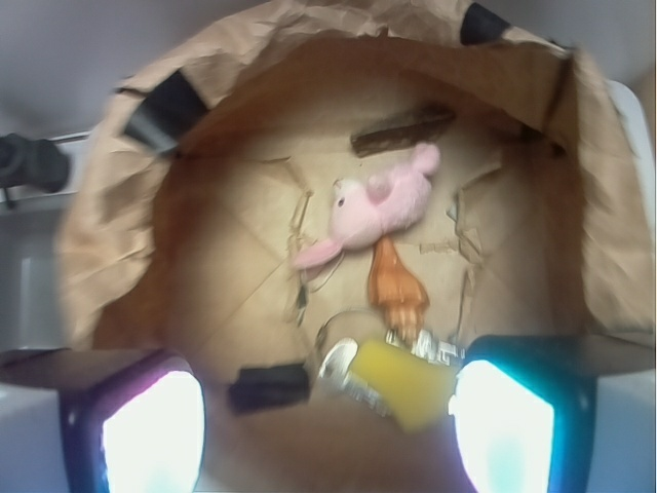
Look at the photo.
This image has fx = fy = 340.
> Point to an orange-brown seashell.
(x=397, y=287)
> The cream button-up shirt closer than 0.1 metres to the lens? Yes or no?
Not in this picture
